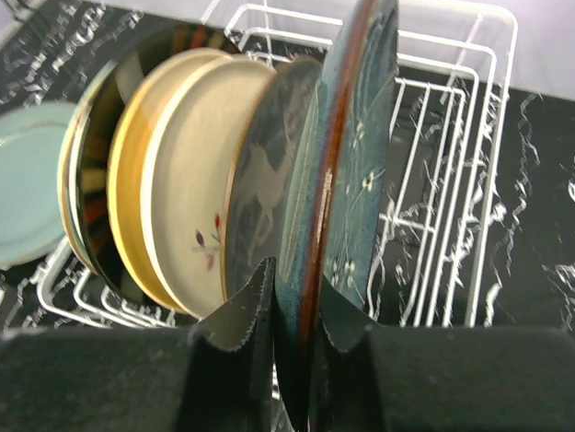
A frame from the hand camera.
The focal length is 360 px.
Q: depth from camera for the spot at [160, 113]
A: Roughly 0.221 m.
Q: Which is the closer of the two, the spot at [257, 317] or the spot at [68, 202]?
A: The spot at [257, 317].
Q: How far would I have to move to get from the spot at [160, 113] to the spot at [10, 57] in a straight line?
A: Roughly 0.511 m.
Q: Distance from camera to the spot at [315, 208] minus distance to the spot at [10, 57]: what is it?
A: Roughly -0.457 m.
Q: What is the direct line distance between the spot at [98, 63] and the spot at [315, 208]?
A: Roughly 0.568 m.
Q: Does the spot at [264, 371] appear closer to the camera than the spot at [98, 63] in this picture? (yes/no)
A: Yes.
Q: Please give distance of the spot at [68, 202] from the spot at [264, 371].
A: Roughly 0.189 m.
